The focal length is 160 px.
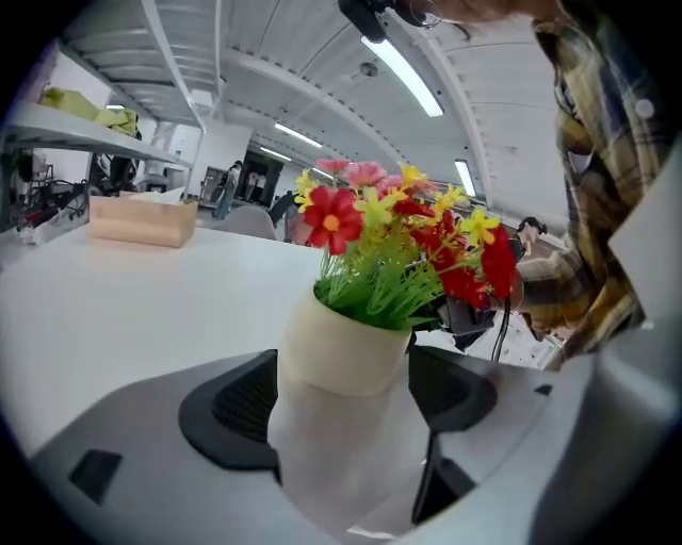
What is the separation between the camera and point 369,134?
262.7 centimetres

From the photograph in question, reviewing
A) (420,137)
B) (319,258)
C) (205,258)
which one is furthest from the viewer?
(420,137)

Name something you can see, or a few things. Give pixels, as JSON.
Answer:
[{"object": "tan box", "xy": [142, 223]}]

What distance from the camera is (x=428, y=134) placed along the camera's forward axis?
2.100 metres

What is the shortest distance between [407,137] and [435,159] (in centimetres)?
77.7

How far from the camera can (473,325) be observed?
0.590 ft

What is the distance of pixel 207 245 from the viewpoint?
0.302m

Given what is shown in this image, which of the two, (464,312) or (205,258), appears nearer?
(464,312)

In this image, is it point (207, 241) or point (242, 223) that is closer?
point (207, 241)

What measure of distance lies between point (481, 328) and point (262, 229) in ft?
3.894

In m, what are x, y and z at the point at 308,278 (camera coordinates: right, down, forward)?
(-0.083, 0.016, 0.370)

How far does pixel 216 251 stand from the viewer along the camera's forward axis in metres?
0.299

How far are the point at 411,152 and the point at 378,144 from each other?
2.524ft

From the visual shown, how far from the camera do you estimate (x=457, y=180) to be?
3.068 m

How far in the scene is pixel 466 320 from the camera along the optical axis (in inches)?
7.10

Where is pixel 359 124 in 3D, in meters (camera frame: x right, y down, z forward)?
(0.295, -2.807, 2.417)

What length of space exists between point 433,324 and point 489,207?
15.330 feet

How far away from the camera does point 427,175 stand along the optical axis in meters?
3.573
